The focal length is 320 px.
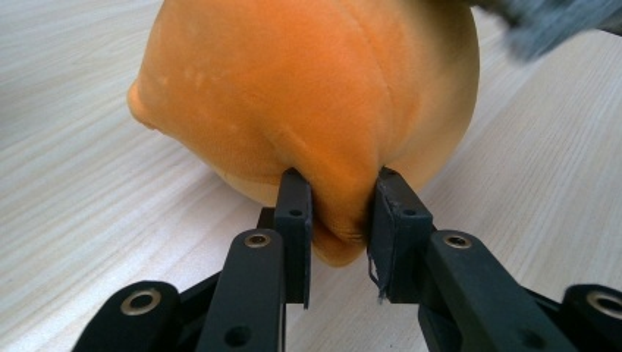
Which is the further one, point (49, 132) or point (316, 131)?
point (49, 132)

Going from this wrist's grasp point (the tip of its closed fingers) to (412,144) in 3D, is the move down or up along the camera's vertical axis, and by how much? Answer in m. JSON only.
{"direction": "up", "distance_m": 0.018}

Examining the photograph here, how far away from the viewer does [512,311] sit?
50 mm

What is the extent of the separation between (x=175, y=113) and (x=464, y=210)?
0.460ft

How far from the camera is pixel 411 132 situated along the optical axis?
0.094 meters

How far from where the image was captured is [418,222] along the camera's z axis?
0.073 metres

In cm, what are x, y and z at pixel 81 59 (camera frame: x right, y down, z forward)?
(-16.7, -8.5, 22.9)

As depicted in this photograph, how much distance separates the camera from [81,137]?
0.182 meters

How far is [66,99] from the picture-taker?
20.2 cm

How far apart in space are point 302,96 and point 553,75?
0.252m

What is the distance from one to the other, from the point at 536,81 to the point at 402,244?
0.230 meters

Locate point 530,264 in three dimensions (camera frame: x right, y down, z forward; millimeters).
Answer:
(100, 40, 144)

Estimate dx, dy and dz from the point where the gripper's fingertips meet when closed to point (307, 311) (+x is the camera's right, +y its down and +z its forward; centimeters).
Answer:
(-1.1, 4.7, 1.5)

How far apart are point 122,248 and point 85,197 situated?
0.128ft

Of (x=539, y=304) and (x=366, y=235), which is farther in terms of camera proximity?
(x=366, y=235)

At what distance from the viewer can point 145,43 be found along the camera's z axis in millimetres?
246

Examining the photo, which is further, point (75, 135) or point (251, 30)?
point (75, 135)

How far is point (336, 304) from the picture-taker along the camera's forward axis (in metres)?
0.130

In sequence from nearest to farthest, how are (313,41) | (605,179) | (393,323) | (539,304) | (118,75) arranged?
(539,304)
(313,41)
(393,323)
(605,179)
(118,75)

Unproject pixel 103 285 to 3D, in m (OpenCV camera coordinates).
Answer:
(-0.087, 0.046, 0.132)

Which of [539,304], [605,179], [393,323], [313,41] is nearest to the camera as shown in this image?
[539,304]

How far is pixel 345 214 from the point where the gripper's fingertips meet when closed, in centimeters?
2.3

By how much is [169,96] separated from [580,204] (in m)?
0.200

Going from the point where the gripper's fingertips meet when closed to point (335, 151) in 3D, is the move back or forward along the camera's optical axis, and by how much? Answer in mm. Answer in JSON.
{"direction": "back", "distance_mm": 31}

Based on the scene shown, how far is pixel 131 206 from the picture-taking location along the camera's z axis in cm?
15.6

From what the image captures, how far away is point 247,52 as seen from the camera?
0.075 metres

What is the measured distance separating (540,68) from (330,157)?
0.247 metres
